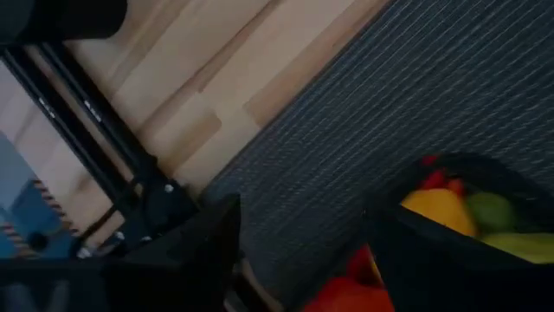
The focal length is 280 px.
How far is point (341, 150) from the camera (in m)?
0.260
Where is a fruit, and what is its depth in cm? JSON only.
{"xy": [489, 207], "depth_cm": 18.6}
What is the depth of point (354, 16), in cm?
23.1
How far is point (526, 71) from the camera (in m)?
0.205
